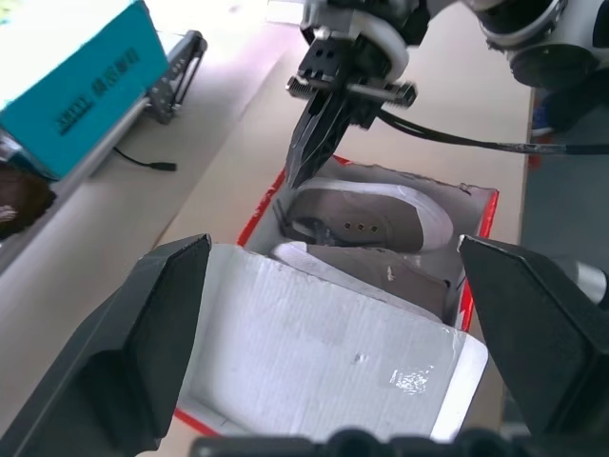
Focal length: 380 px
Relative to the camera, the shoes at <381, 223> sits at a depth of 317 mm.
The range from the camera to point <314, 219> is 330 mm.
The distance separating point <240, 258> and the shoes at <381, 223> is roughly 121 mm.
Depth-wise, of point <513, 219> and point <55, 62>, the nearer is point <55, 62>.
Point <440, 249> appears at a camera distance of 323 mm.
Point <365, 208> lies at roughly 320 mm from the camera.
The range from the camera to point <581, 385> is 61 mm.
